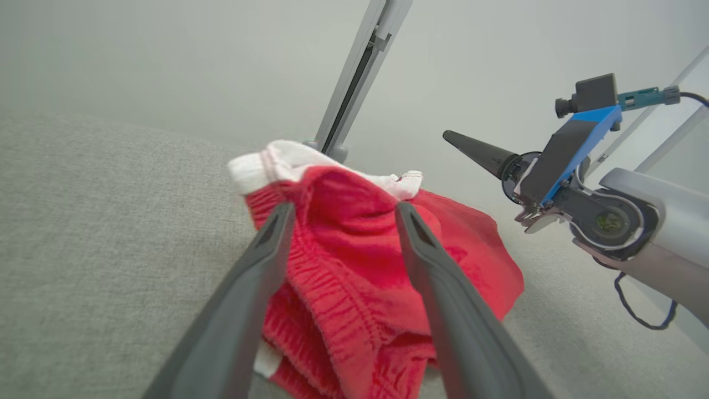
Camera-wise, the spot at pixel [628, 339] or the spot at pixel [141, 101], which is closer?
spot at pixel [628, 339]
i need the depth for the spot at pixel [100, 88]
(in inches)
17.4
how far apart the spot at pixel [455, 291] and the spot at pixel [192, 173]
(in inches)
8.3
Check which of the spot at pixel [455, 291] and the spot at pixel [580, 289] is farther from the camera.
spot at pixel [580, 289]
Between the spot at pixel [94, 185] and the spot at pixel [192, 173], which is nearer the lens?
spot at pixel [94, 185]
